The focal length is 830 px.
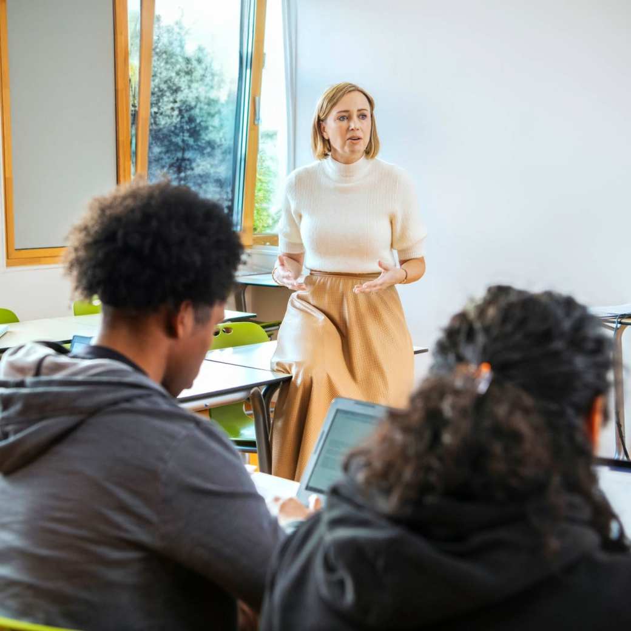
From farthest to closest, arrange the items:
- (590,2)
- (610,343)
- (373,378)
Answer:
(590,2), (373,378), (610,343)

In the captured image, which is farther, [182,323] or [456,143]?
[456,143]

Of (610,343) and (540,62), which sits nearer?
(610,343)

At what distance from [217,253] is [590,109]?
3639 millimetres

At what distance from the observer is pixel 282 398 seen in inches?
121

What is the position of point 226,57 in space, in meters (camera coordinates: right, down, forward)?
(-0.59, -1.73, 5.55)

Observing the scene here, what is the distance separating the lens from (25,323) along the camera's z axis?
3889 millimetres

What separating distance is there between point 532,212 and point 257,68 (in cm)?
218

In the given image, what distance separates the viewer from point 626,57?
13.9ft

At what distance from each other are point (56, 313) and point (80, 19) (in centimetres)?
167

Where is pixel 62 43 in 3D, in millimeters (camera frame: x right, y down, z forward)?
(-1408, -1512, 4609)

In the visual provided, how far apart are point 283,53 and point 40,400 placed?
5149 millimetres

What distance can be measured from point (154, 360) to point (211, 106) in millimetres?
4506

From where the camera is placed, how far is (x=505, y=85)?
15.7 feet

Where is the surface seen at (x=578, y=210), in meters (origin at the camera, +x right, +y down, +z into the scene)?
(1.43, -0.57, 4.52)

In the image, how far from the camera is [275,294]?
236 inches

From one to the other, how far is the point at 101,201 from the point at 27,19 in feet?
11.7

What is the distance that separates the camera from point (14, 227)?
4.57 m

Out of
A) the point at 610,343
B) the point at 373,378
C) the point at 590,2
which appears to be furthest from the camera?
the point at 590,2

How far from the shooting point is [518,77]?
4.71m

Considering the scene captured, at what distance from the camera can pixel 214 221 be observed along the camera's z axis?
52.5 inches

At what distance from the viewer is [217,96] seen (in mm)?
5574

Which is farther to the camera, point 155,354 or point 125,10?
point 125,10
